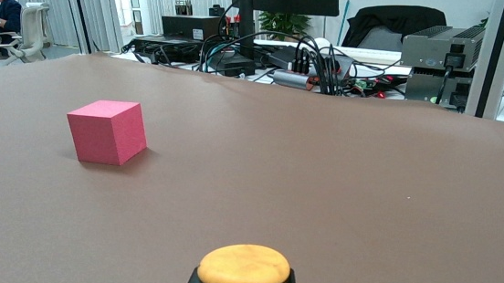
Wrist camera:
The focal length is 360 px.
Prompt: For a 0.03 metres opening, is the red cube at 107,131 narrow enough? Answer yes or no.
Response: No.

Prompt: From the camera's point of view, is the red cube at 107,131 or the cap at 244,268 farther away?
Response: The red cube is more distant.

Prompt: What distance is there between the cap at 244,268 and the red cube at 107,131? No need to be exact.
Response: Around 31 centimetres.

